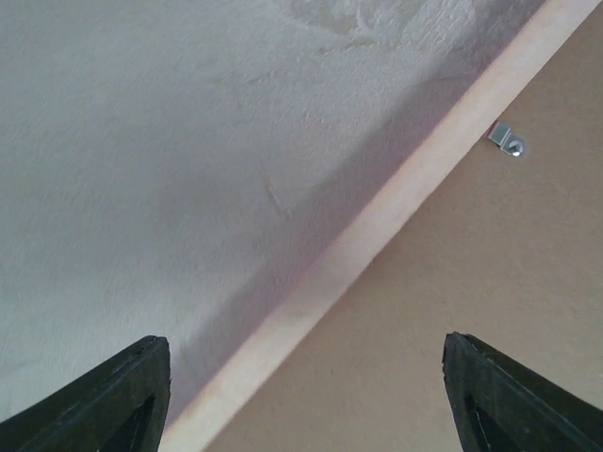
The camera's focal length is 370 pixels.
**Question:** Camera-to-point <159, 406> range (inches)?
**Answer:** Approximately 3.5 in.

**Question:** depth from camera for point <418, 27>
I need it in inches.
**Answer:** Approximately 6.0 in.

**Question:** Along the viewing direction, how far away is point <146, 122> (inches)?
**Answer:** Approximately 6.1 in.

**Question:** Quick one: depth of point <47, 123> (inches)?
**Answer:** Approximately 6.2 in.

**Question:** Is point <567, 80> nearer than 4 in to the camera or not? True or false?
**Answer:** False.

**Question:** please estimate depth for point <210, 47>
I need it in inches.
**Answer:** Approximately 6.1 in.

**Question:** Between point <159, 406> and point <434, 298>, how far is it (inches)?
**Answer:** Approximately 4.0 in.

**Question:** Compute the norm of the vector from point <47, 123> to point <146, 122>. I need it in inches.
**Answer:** Approximately 1.7 in.

